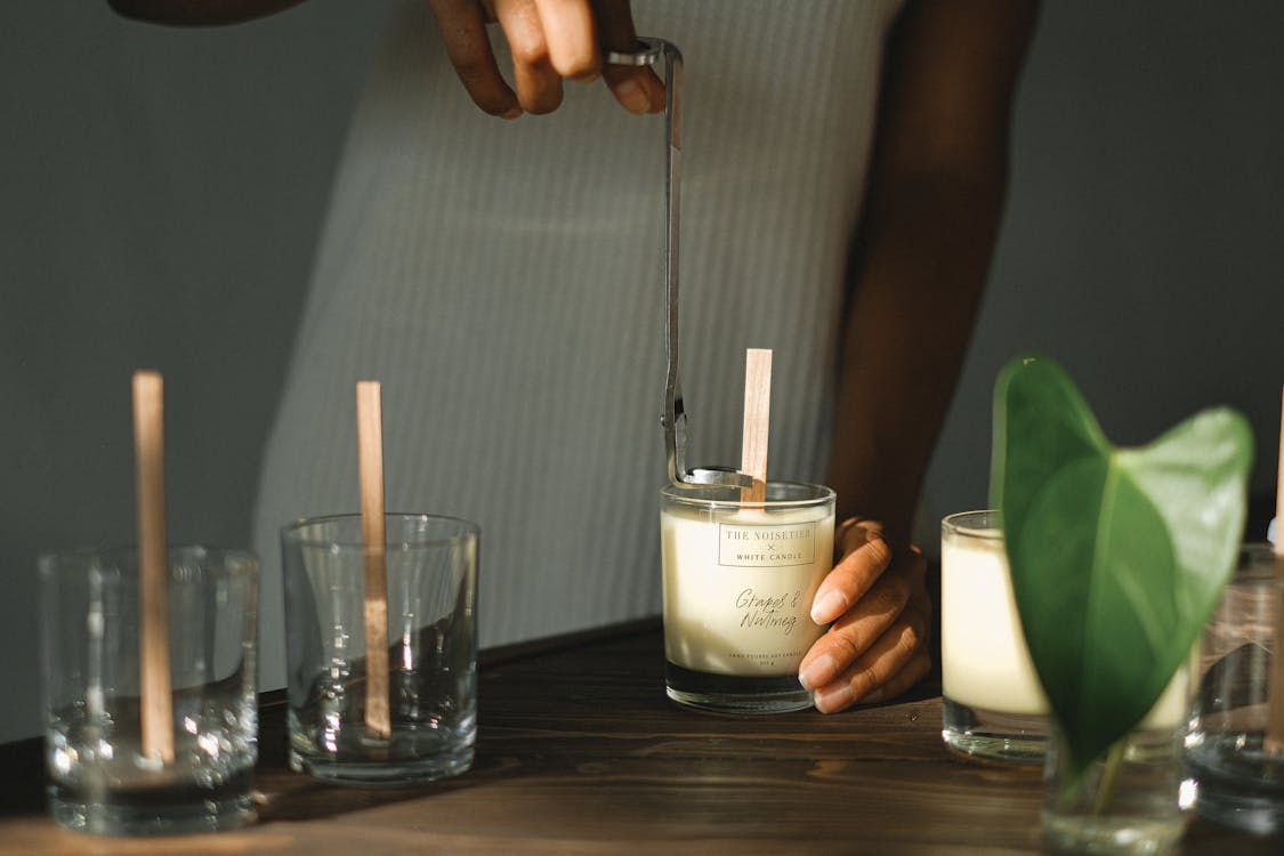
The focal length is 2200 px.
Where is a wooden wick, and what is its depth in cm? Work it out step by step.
Location: (153, 567)
Edge pixels: (145, 371), (161, 760)
Apparent span = √((161 - 145)² + (760 - 371)²) = 389 px
Real span ≈ 12.6 cm
Distance = focal length · real span / apparent span = 2200 · 12.6 / 389 = 71.3 cm
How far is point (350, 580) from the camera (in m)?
0.76
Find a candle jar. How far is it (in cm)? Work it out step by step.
Location: (985, 649)
Edge pixels: (964, 514), (1006, 762)
Apparent span = √((1006 - 964)² + (762 - 514)²) = 252 px
Real span ≈ 9.4 cm
Distance = focal length · real span / apparent span = 2200 · 9.4 / 252 = 82.1 cm
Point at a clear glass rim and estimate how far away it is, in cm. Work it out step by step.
Location: (131, 559)
Edge pixels: (37, 559), (257, 557)
Apparent span = √((257 - 37)² + (559 - 557)²) = 220 px
Real span ≈ 7.4 cm
Distance = focal length · real span / apparent span = 2200 · 7.4 / 220 = 74.0 cm
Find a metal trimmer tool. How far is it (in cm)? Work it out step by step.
Location: (671, 271)
Edge pixels: (653, 40), (695, 486)
Apparent span = √((695 - 653)² + (486 - 40)²) = 448 px
Real span ≈ 18.7 cm
Distance = focal length · real span / apparent span = 2200 · 18.7 / 448 = 91.8 cm
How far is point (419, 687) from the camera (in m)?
0.78
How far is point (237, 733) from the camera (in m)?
0.74
